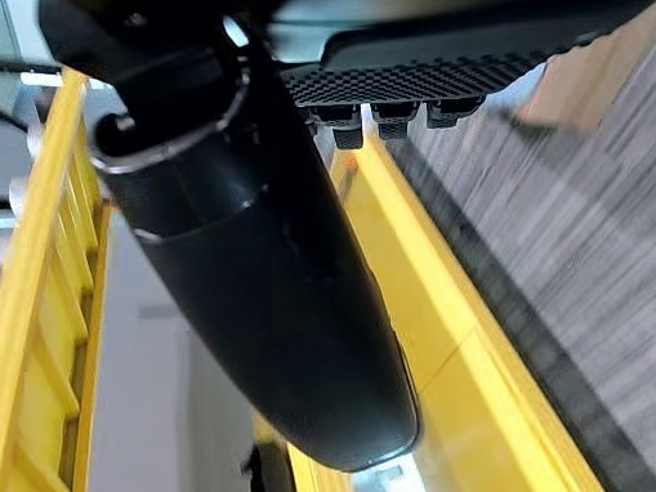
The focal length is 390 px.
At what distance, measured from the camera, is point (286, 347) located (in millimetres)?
65

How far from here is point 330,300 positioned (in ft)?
0.204

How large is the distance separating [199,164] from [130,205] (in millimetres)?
12

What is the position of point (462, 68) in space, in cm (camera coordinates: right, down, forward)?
(2.2, -2.8, 6.0)

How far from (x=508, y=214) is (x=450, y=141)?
0.963 feet

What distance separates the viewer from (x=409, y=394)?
0.280ft

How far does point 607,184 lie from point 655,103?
0.146 meters

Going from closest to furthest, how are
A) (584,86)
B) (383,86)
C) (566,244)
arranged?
(383,86) < (584,86) < (566,244)

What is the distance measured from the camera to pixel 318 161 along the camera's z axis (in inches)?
2.40

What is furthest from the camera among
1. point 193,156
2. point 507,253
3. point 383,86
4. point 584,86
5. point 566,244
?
point 507,253

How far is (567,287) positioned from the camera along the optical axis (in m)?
0.756

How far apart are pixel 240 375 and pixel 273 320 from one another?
0.016 m

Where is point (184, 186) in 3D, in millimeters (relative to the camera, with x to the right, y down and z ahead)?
(-18, -8, 50)

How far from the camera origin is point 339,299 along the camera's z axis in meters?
0.063

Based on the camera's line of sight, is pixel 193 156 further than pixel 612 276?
No

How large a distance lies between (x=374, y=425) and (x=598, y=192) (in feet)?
2.605

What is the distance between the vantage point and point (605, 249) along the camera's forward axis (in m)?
0.681

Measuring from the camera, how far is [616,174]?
65.3 cm

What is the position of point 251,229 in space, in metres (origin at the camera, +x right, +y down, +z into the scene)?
(-0.010, -0.002, 0.054)

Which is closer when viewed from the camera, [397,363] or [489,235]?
[397,363]

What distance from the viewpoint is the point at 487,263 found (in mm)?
953

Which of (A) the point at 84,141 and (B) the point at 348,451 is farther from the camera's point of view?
(A) the point at 84,141
